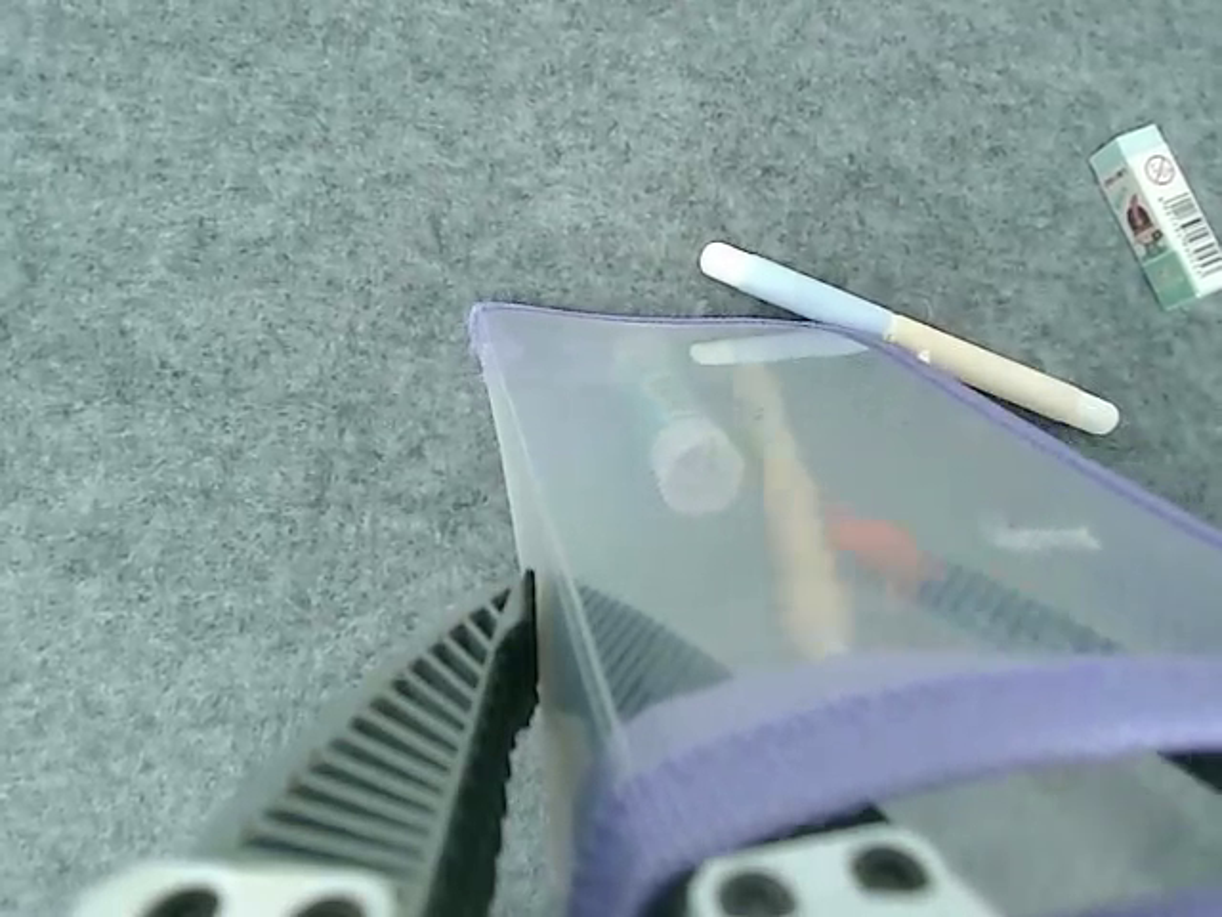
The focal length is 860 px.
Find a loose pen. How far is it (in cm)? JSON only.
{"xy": [900, 335], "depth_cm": 27.2}
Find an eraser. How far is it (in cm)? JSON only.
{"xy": [1154, 186], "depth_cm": 28.3}
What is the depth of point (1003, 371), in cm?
27.1
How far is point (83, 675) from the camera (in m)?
0.245
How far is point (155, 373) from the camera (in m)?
0.259
